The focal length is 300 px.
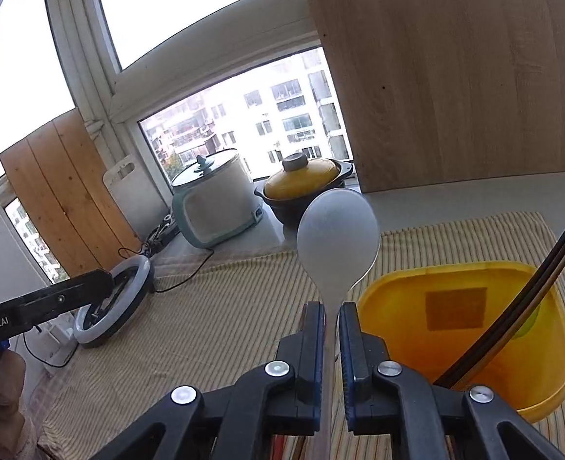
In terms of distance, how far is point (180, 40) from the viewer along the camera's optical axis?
56.4cm

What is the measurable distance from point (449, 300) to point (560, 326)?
93 mm

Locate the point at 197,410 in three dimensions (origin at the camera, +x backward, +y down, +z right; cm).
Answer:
(-6.5, 4.5, -2.3)

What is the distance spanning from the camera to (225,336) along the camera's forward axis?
0.409m

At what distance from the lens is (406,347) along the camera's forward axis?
0.237m

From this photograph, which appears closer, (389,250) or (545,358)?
(545,358)

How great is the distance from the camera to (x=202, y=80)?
61.9cm

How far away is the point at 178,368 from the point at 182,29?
688 millimetres

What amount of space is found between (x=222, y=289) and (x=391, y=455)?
1.219 ft

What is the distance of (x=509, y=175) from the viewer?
18.00 inches

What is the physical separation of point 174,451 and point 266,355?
327 mm

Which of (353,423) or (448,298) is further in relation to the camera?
(448,298)

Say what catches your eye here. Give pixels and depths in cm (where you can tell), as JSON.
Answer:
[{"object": "translucent white spoon", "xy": [337, 232], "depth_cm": 13.1}, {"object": "yellow container", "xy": [543, 399]}]

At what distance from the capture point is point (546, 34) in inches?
11.09

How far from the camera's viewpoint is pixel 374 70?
45.7 centimetres

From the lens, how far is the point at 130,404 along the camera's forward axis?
351 millimetres

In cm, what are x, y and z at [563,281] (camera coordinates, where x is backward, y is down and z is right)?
(-24.6, 6.7, 34.5)

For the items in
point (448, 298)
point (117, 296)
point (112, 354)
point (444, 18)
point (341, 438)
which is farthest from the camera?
point (117, 296)
